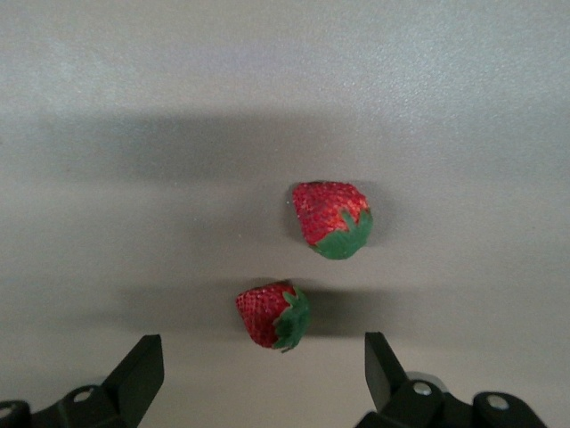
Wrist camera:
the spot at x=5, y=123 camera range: 0.162 m.
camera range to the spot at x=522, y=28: 0.134 m.
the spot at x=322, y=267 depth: 0.170 m.
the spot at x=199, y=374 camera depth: 0.194 m.
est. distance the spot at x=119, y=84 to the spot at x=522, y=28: 0.168 m.
